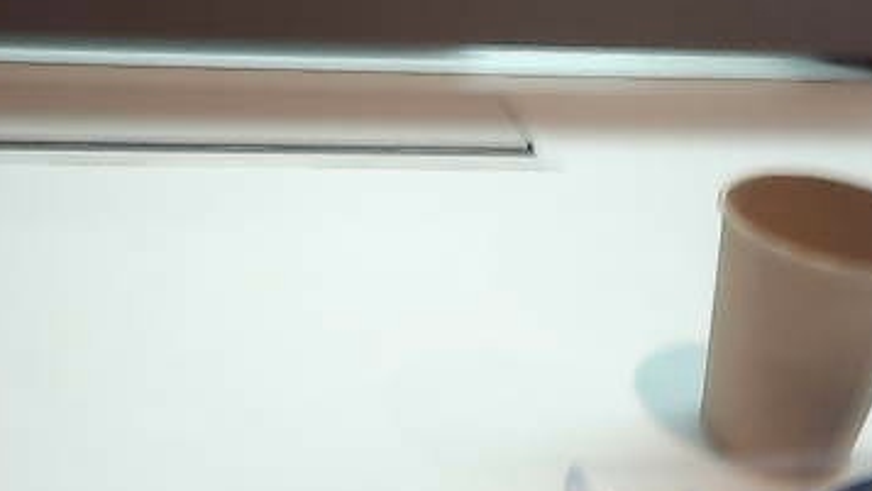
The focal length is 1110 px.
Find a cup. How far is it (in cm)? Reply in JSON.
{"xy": [819, 323], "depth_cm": 35.6}
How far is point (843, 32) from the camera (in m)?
0.769
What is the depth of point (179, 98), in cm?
67.8
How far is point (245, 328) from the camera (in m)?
0.452
